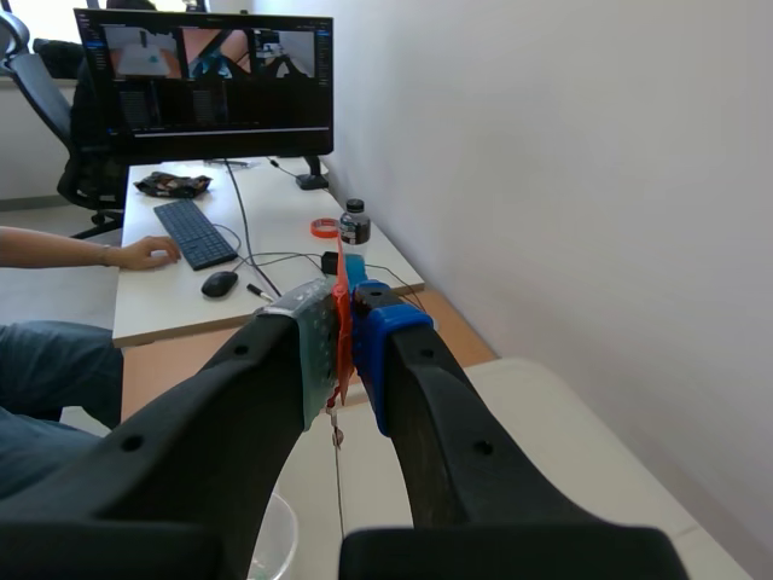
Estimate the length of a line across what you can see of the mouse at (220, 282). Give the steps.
Physical span: about 7.6 cm
Opposite edges: (207, 295), (231, 272)
Span in pixels = sqrt((231 - 207)^2 + (295 - 272)^2) = 33 px
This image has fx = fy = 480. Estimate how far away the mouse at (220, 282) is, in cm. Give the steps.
Distance = focal length * physical span / span in pixels = 480 * 7.6 / 33 = 110.5 cm
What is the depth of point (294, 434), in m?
0.104
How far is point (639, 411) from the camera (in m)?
0.672
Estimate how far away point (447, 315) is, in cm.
108.0
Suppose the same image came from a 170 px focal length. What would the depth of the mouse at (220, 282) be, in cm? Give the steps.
Distance = focal length * physical span / span in pixels = 170 * 7.6 / 33 = 39.2 cm
